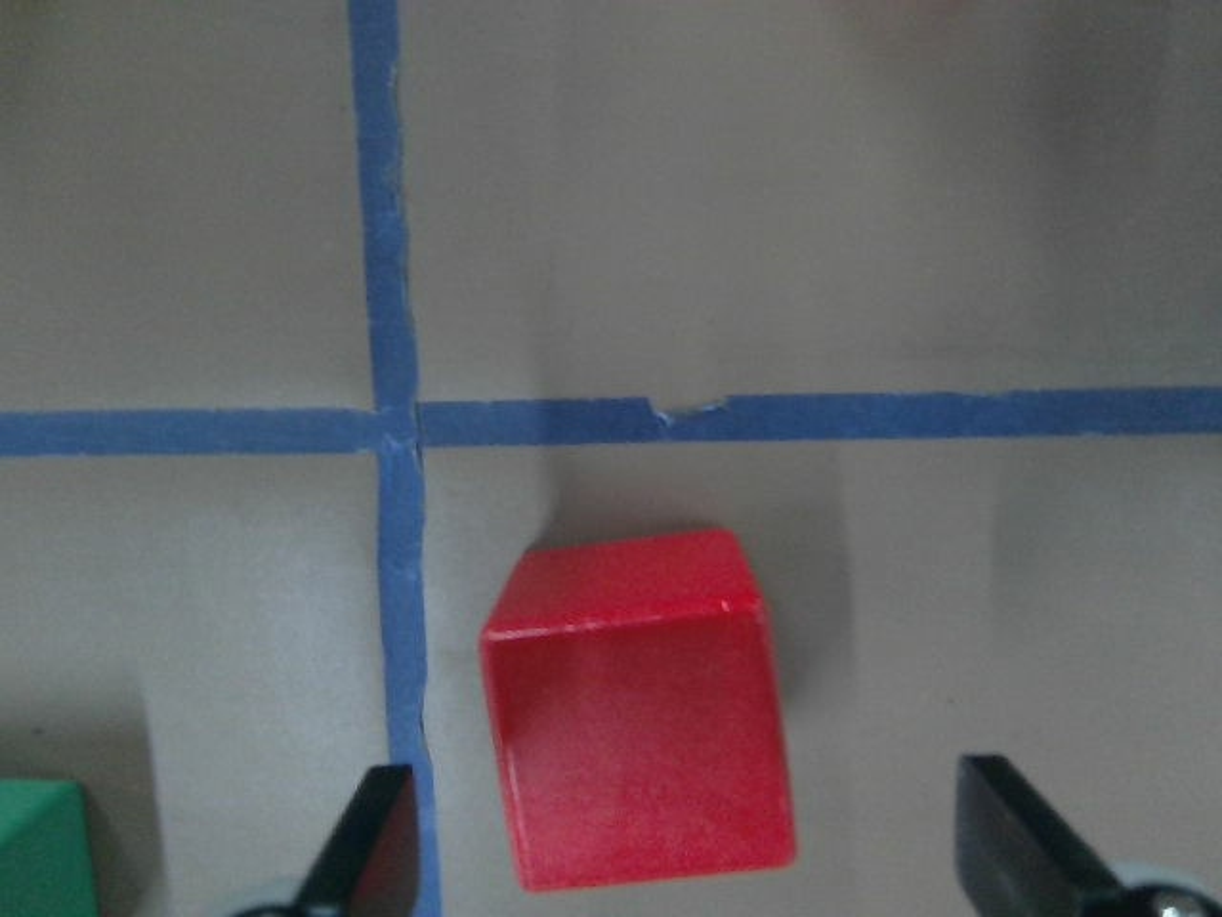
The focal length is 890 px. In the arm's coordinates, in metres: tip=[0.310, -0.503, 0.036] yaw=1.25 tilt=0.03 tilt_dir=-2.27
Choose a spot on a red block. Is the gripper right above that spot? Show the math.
Red block: pixel (631, 679)
Where the gripper would land: (680, 778)
Gap right in the picture: about -0.008 m
Gap up in the picture: about 0.022 m
Picture right, in the arm's axes = (cos(yaw), sin(yaw)) = (cos(1.25), sin(1.25)) = (0.315, 0.949)
Picture up, in the arm's axes = (-sin(yaw), cos(yaw)) = (-0.949, 0.315)
Move = gap right * picture right + gap up * picture up = -0.008 * (0.315, 0.949) + 0.022 * (-0.949, 0.315) = (-0.023, -0.001) m
New position = tip + move = (0.310, -0.503) + (-0.023, -0.001) = (0.287, -0.504) m
Distance to move = sqrt((-0.023)^2 + (-0.001)^2) = 0.023 m
Lined up (within 0.02 m)? 0.023 >= 0.02, so no
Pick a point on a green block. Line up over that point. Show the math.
Green block: pixel (44, 845)
Where the gripper would land: (680, 778)
Gap right in the picture: about -0.139 m
Gap up in the picture: about -0.028 m
Picture right, in the arm's axes = (cos(yaw), sin(yaw)) = (cos(1.25), sin(1.25)) = (0.315, 0.949)
Picture up, in the arm's axes = (-sin(yaw), cos(yaw)) = (-0.949, 0.315)
Move = gap right * picture right + gap up * picture up = -0.139 * (0.315, 0.949) + (-0.028) * (-0.949, 0.315) = (-0.017, -0.141) m
New position = tip + move = (0.310, -0.503) + (-0.017, -0.141) = (0.293, -0.644) m
Distance to move = sqrt((-0.017)^2 + (-0.141)^2) = 0.142 m
Lined up already (within 0.02 m)? 0.142 >= 0.02, so no
